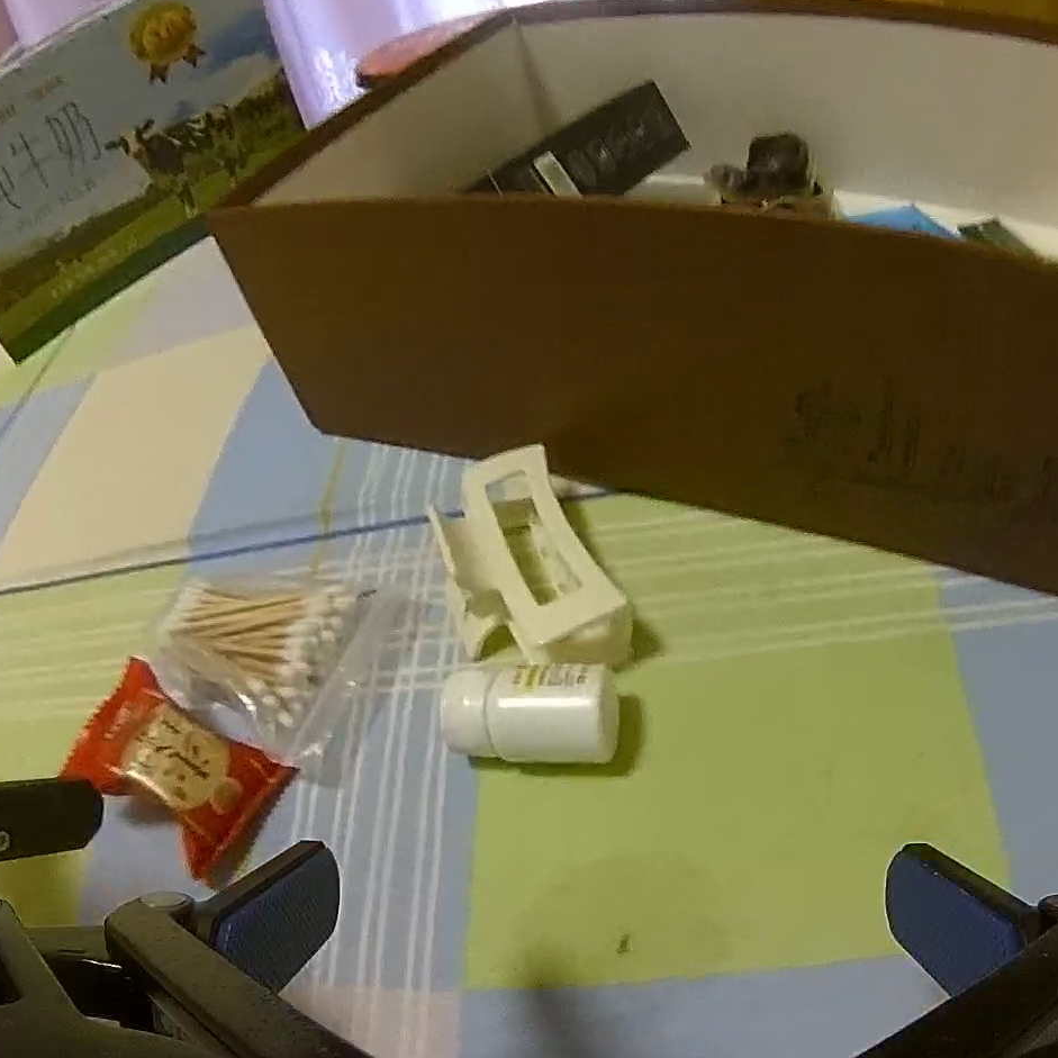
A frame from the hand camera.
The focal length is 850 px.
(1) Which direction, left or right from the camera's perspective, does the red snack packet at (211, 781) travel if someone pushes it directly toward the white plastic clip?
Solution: right
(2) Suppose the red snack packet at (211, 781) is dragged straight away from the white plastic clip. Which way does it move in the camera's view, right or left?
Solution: left
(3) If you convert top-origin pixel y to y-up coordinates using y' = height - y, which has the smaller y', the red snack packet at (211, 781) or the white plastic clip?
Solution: the red snack packet
